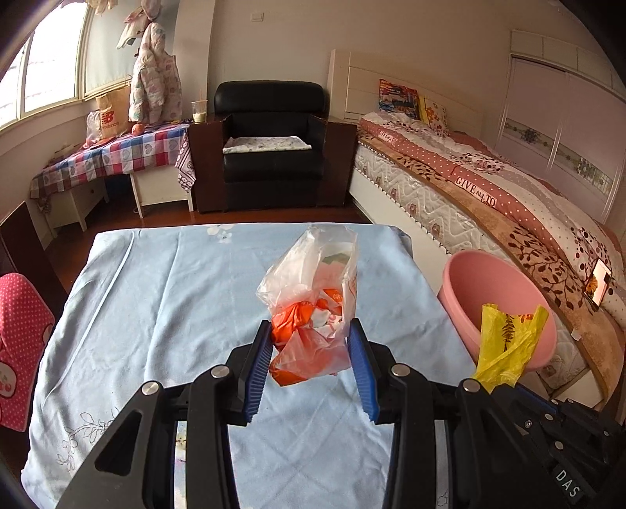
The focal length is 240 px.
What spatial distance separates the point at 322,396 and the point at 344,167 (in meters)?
1.333

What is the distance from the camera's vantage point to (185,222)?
124.1cm

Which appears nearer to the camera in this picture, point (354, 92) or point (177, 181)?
point (177, 181)

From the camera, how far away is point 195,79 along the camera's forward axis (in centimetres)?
119.3

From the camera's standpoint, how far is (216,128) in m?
1.001

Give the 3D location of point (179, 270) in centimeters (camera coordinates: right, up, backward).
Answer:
(-17.5, -0.6, -28.7)

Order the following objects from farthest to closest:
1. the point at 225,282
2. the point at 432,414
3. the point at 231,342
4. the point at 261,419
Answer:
the point at 225,282, the point at 231,342, the point at 261,419, the point at 432,414

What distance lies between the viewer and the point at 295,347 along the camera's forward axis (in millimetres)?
104

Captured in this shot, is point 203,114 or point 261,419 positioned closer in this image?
point 261,419

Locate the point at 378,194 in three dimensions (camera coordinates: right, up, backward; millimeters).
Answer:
(336, 363, -1149)

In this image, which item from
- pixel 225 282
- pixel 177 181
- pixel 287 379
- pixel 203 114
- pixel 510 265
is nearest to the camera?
pixel 287 379

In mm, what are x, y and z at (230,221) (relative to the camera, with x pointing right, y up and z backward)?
(-450, 246, -1272)

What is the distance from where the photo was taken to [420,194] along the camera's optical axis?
84.2cm

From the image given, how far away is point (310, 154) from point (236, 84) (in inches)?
34.27

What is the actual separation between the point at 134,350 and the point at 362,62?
2.105m

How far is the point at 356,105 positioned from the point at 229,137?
1.025 metres

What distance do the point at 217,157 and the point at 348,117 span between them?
1.105 metres

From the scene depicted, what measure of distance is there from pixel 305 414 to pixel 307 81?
6.679 feet

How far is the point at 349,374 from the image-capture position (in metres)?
0.210

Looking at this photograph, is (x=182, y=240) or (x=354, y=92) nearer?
(x=182, y=240)

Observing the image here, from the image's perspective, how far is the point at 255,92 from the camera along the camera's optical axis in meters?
1.337

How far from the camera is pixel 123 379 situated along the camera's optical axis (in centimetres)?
16.5

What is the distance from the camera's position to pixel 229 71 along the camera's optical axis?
1.286 m
